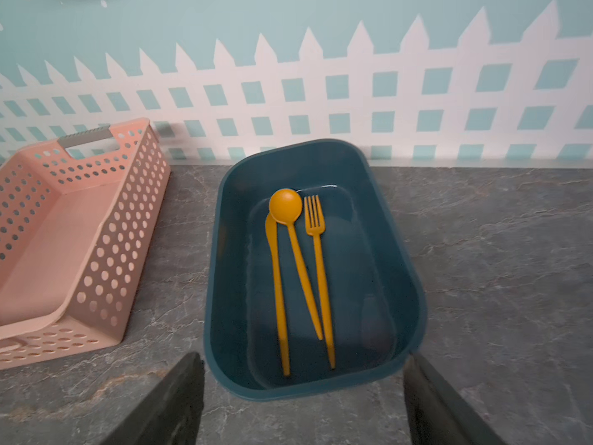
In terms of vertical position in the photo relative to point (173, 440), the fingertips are further up.
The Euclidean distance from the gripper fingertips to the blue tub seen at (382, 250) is 19.0 cm.
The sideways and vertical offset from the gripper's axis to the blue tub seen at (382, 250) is 7.9 cm to the right and 6.2 cm down.
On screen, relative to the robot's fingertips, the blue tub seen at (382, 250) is higher.
